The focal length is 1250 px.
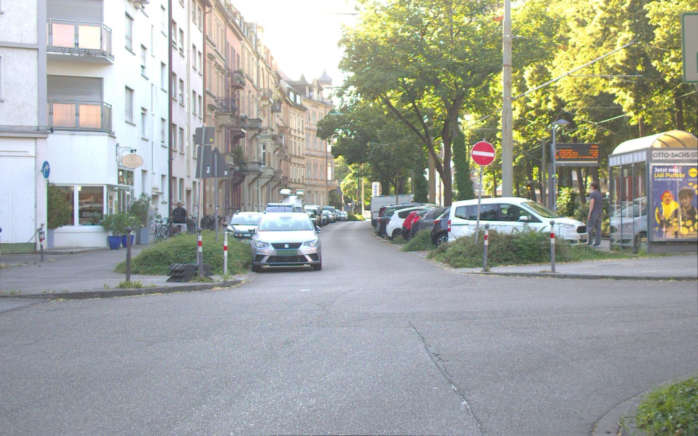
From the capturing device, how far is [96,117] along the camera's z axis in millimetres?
47027

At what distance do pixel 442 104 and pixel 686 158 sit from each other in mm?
33141

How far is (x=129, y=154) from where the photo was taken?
159ft

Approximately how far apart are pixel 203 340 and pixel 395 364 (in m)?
2.95

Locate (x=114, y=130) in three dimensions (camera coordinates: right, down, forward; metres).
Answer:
(-8.84, -3.15, 47.39)

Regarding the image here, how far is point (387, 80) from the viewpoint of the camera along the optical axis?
163 ft

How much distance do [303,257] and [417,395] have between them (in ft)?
68.4

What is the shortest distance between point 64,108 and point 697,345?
3730 centimetres

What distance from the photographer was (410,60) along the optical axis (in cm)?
5317

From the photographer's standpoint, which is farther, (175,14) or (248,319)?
(175,14)

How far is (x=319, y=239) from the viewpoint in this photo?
30.4 metres

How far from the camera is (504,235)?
2989 centimetres

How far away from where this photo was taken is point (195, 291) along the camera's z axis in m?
22.0

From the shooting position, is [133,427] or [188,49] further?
[188,49]

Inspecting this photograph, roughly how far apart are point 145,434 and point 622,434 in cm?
308

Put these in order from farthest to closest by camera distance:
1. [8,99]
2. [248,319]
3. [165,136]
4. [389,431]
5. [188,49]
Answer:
[188,49] > [165,136] > [8,99] > [248,319] > [389,431]

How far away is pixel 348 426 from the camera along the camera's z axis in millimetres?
8245

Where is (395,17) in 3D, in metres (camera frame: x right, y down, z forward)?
(2.02, -8.11, 51.79)

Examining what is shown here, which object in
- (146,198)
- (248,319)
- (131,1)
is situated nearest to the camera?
(248,319)

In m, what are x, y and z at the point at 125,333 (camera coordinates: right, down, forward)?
(-2.52, 1.36, 14.23)

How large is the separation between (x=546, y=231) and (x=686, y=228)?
363cm

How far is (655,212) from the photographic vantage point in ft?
102

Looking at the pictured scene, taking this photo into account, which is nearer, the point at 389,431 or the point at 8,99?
the point at 389,431
